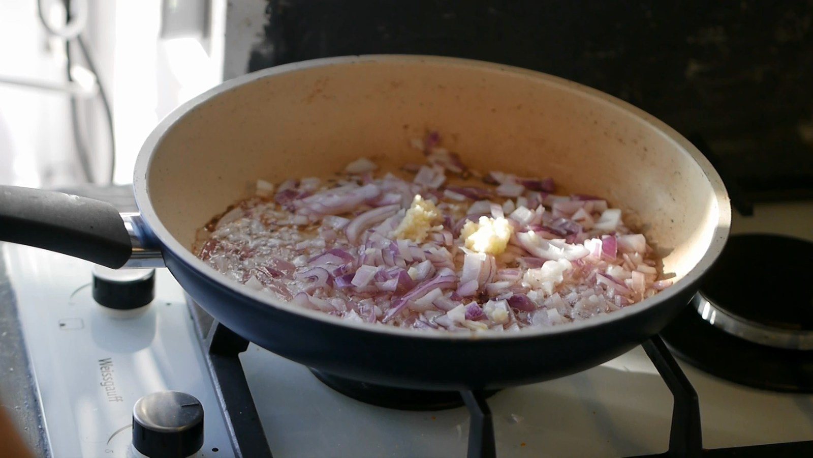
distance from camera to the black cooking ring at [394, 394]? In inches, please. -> 20.0 in
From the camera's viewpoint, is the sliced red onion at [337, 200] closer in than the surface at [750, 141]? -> yes
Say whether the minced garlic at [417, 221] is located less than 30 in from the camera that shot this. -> yes
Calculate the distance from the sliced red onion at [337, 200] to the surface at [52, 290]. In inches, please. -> 5.5 in
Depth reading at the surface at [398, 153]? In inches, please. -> 24.4 in
